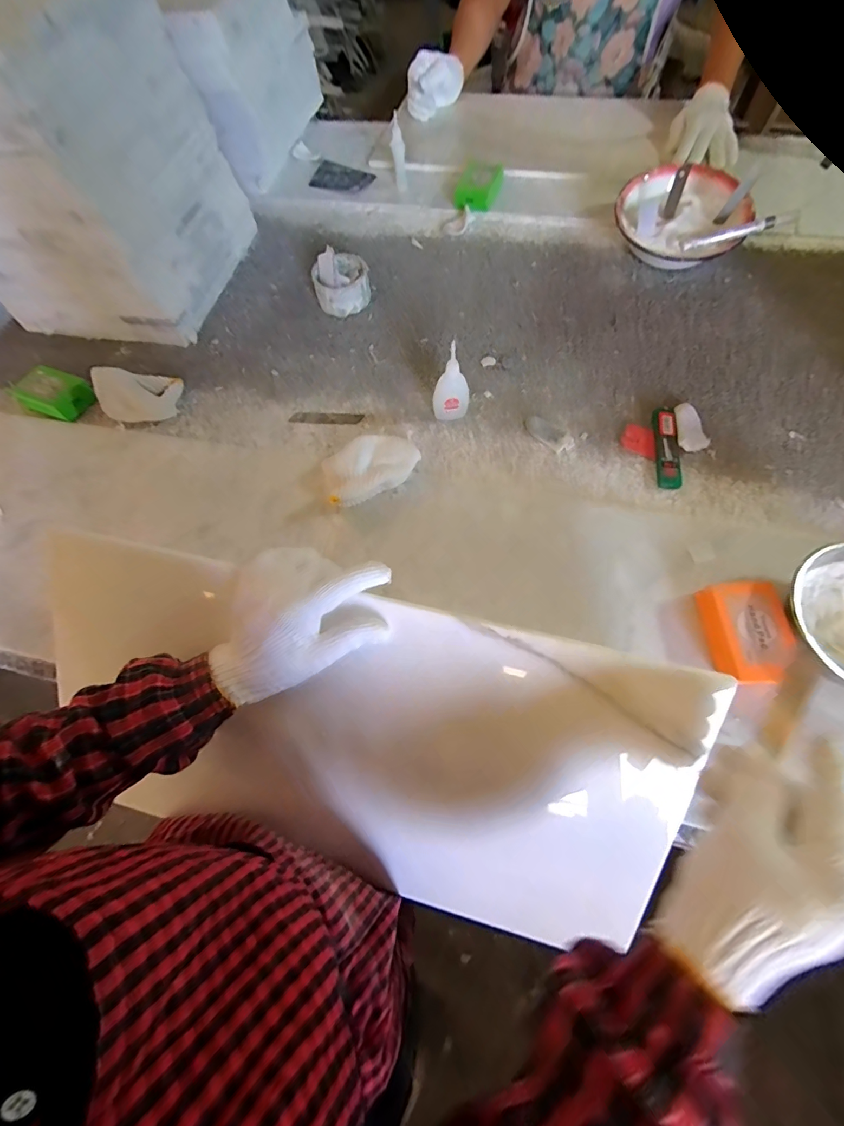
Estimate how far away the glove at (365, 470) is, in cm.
49.9
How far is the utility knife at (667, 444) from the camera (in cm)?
51.0
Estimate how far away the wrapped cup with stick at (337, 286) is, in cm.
62.8
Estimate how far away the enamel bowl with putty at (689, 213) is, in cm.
63.7
